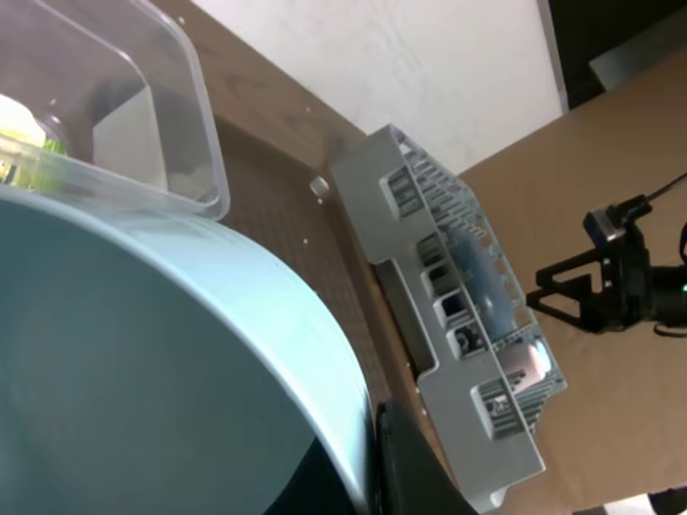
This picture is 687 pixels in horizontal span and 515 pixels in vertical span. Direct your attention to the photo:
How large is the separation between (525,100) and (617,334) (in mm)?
541

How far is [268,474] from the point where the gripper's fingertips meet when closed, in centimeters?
4.3

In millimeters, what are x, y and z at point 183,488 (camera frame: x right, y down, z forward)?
(-44, 64, 129)

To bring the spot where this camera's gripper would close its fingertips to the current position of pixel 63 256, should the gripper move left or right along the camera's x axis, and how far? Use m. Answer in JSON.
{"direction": "left", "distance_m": 0.070}

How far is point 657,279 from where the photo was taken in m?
0.43

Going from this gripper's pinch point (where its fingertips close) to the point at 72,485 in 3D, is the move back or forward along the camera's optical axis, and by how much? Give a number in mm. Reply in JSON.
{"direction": "forward", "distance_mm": 36}

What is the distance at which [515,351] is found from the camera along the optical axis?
2.283 ft

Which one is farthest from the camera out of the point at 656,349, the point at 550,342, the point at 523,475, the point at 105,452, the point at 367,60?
the point at 550,342

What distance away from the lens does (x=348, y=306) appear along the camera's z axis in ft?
1.63

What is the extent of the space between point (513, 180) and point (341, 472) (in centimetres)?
116.2

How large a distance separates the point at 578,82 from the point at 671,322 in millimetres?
752

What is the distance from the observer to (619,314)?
401mm

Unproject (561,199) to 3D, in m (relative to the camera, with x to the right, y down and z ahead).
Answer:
(0.511, -0.135, 1.057)

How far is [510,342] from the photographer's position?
0.72m

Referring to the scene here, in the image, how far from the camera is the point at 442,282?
1.861 ft

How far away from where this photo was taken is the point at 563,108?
1073 millimetres

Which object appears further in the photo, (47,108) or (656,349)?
(656,349)

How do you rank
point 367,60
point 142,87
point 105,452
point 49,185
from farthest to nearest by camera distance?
point 367,60, point 142,87, point 49,185, point 105,452

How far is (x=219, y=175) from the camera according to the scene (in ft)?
0.76

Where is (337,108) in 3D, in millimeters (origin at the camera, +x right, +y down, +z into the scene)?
(-10, -251, 783)

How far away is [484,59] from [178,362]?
2.697ft

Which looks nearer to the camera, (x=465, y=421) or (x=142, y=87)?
(x=142, y=87)

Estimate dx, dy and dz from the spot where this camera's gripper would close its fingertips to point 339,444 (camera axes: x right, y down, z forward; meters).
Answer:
(-0.005, -0.007, -0.028)

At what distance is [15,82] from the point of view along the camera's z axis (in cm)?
25.9

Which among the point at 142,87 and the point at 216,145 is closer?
the point at 216,145

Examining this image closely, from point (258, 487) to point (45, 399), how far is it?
6.3 cm

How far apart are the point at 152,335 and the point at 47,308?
0.087ft
